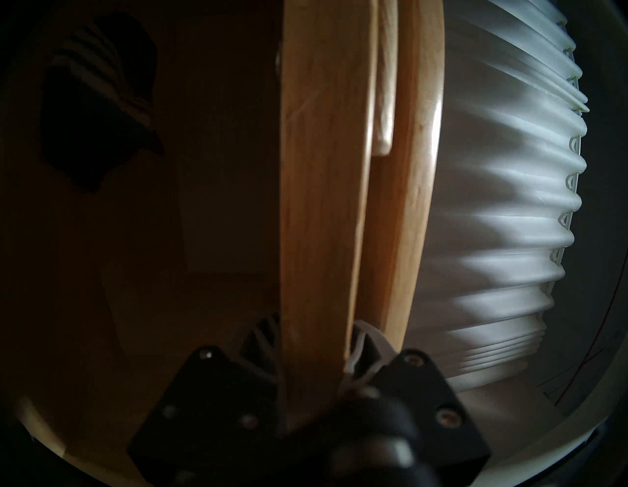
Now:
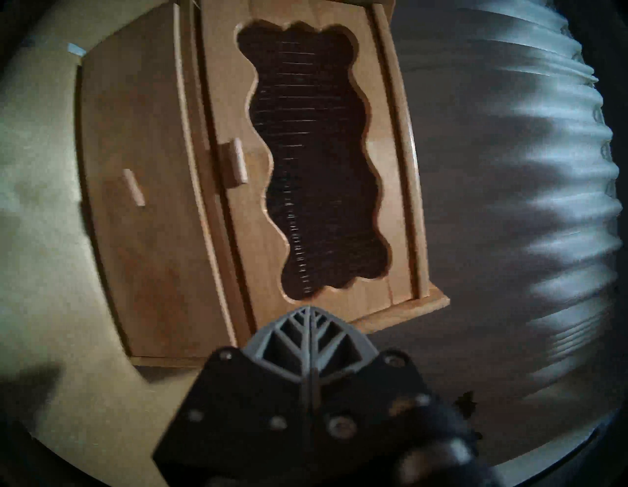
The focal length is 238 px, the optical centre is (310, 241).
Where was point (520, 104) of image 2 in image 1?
[499, 109]
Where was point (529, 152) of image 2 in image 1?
[493, 162]
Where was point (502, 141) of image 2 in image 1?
[470, 144]
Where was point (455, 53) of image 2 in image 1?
[446, 33]
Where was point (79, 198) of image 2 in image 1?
out of view
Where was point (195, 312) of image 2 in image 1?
out of view
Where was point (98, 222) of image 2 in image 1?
out of view
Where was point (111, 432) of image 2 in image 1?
out of view
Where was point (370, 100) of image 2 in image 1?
out of view
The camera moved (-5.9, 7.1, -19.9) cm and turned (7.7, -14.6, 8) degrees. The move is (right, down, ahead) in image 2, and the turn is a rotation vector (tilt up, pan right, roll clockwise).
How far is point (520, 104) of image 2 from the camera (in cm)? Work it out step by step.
Match in image 1: (499, 109)
Lens distortion: too large to triangulate
Estimated depth: about 98.2 cm
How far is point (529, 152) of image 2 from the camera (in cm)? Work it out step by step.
Match in image 1: (493, 162)
Lens distortion: too large to triangulate
Estimated depth: about 103.5 cm
